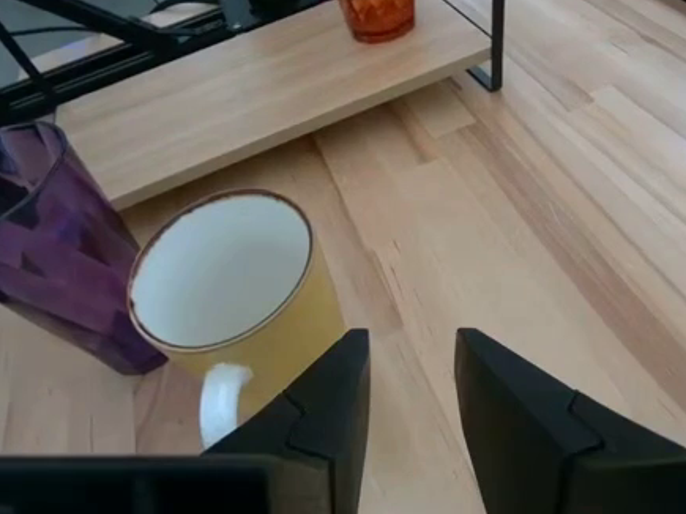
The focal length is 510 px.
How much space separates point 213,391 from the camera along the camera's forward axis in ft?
0.68

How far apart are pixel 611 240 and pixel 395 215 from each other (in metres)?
0.15

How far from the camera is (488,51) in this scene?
433 millimetres

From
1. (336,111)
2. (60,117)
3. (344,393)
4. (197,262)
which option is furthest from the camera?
(60,117)

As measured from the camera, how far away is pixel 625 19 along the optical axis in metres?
0.48

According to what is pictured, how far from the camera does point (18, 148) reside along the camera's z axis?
291 mm

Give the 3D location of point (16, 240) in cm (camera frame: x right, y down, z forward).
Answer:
(-15.1, -0.8, 24.4)

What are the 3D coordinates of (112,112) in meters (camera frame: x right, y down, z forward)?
(-0.225, -0.142, 0.513)

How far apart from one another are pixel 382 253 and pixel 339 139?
5.48 inches

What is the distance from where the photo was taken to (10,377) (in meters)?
0.38

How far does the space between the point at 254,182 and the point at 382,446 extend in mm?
254

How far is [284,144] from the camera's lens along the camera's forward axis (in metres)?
0.47

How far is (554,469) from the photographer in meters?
0.06

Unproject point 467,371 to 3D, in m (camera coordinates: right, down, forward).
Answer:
(0.023, 0.021, 0.094)

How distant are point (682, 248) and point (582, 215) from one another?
6.5 centimetres

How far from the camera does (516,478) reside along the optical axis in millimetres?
74

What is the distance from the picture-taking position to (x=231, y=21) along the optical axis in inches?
25.05

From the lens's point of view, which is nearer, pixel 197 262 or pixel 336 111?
pixel 197 262

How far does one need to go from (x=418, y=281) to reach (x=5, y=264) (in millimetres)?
232

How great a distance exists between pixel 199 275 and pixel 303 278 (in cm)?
5.6

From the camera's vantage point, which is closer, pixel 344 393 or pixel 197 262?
pixel 344 393

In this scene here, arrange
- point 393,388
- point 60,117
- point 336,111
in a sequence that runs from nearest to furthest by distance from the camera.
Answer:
point 393,388, point 336,111, point 60,117

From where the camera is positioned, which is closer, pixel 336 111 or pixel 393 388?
pixel 393 388
